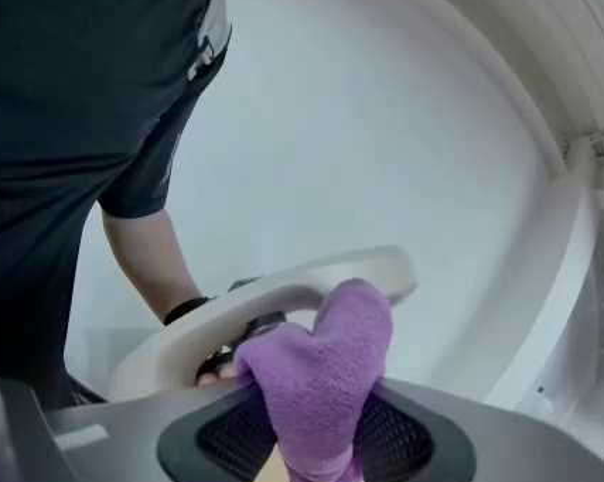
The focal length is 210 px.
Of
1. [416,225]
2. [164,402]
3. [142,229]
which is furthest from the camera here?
[416,225]

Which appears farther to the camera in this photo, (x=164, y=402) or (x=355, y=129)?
(x=355, y=129)

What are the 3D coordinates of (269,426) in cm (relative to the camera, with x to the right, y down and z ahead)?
(-1.8, 9.1, 8.3)

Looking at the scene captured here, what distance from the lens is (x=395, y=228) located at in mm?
796

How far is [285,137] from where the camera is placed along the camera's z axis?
0.713 meters

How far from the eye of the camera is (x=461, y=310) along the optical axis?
88.5 cm

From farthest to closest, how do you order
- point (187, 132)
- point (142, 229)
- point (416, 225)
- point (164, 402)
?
point (416, 225) → point (187, 132) → point (142, 229) → point (164, 402)

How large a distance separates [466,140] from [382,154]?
1.522ft

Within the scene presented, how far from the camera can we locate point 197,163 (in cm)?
68.6

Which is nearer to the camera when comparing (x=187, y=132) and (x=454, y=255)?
(x=187, y=132)

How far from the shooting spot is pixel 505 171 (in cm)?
84.2

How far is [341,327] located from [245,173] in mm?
713

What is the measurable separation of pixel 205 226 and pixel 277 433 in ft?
2.361

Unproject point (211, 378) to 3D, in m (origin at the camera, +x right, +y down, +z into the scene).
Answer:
(-0.069, 0.098, 0.132)

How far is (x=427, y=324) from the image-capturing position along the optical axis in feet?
2.835

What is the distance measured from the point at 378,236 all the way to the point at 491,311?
87.8cm

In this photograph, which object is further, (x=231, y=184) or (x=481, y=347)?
(x=481, y=347)

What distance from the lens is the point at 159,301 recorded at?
10.75 inches

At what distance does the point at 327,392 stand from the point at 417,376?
1209 millimetres

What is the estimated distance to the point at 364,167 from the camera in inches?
29.75

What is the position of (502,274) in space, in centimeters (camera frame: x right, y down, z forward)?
(112.5, 15.6, 90.3)

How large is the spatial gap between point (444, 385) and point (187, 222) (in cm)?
147.8

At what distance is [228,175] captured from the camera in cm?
70.5
